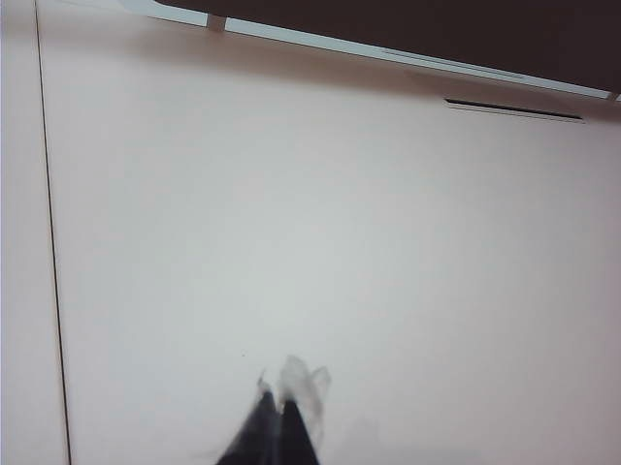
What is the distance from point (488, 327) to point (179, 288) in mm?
206

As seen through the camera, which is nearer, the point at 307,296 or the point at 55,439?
the point at 55,439

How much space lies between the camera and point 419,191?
0.423 m

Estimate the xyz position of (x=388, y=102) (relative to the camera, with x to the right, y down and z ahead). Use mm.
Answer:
(92, -173, 578)

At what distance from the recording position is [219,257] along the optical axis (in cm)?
27.5

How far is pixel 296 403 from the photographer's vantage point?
0.214 metres

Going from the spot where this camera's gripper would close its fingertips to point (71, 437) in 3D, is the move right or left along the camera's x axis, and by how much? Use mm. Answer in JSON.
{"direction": "left", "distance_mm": 89}

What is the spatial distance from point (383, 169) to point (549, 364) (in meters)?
0.224

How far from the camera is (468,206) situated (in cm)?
42.9

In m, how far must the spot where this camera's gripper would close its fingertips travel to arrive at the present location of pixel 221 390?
0.126

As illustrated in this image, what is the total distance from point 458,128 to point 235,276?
0.429m

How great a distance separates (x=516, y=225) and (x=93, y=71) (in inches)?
16.47

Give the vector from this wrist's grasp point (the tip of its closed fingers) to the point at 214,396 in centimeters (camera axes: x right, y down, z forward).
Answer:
(-3.9, 3.8, 11.1)

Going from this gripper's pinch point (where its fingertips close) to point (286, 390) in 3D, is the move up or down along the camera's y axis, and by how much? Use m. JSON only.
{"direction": "down", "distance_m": 0.040}

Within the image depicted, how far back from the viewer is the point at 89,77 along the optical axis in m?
0.383

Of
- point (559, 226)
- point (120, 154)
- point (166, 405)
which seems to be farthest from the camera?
point (559, 226)

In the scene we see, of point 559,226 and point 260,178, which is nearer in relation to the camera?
point 260,178

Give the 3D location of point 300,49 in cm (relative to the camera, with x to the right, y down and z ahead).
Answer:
(-2.6, -25.8, 61.9)

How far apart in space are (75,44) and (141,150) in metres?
0.181

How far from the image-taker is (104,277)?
236mm

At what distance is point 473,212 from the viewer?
0.424 metres

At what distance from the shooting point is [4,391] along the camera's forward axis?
179 millimetres

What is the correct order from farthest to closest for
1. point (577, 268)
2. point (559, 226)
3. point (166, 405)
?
point (559, 226)
point (577, 268)
point (166, 405)

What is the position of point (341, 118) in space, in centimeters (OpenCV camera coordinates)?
(2.5, -12.8, 49.0)

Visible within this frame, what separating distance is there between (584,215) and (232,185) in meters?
0.403

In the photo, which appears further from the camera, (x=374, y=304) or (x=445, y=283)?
(x=445, y=283)

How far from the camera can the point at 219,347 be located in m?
0.226
